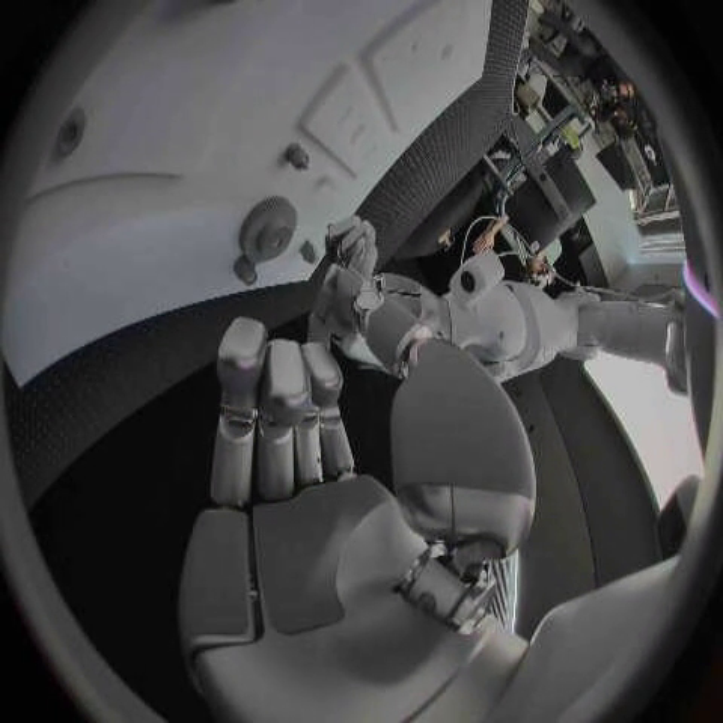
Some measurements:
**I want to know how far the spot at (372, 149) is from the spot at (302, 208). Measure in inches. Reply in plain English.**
About 3.7 inches apart.

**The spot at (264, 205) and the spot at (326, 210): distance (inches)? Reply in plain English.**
Just about 3.8 inches.

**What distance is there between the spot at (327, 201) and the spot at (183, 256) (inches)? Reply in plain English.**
I get 6.3 inches.

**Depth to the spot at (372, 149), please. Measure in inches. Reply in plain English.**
It's about 6.8 inches away.

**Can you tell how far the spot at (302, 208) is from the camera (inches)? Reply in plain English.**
It's about 7.4 inches away.

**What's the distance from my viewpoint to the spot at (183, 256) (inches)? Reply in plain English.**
Depth: 4.6 inches.

